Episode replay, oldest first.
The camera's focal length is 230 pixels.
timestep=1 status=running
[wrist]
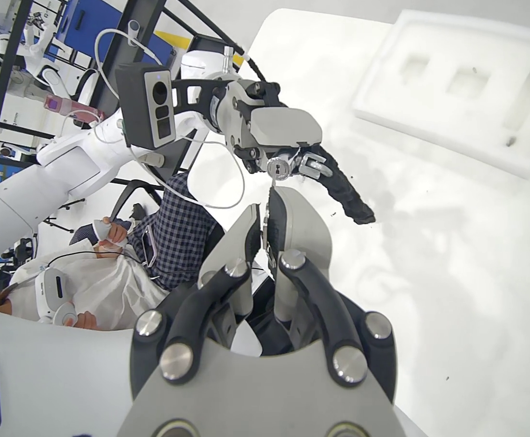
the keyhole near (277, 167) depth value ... 164 mm
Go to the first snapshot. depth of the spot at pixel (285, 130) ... 173 mm
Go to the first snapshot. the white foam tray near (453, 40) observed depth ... 333 mm
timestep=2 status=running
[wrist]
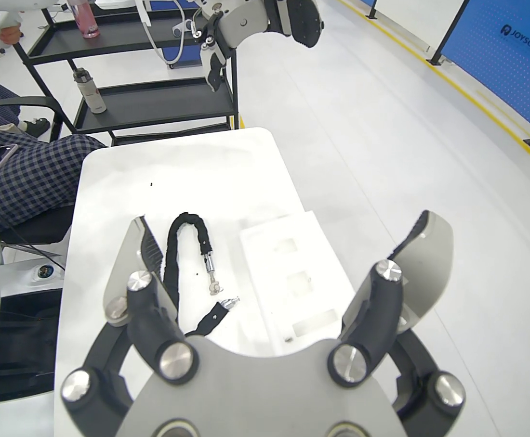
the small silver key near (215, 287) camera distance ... 531 mm
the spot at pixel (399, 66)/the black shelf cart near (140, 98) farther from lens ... The spot at pixel (399, 66)
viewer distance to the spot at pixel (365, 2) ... 2884 mm
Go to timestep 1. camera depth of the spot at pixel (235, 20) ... 1539 mm
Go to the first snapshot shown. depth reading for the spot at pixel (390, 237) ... 420 mm
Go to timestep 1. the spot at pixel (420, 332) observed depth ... 384 mm
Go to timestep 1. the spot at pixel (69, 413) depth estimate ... 228 mm
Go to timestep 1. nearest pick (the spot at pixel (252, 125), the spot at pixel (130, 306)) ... The spot at pixel (252, 125)
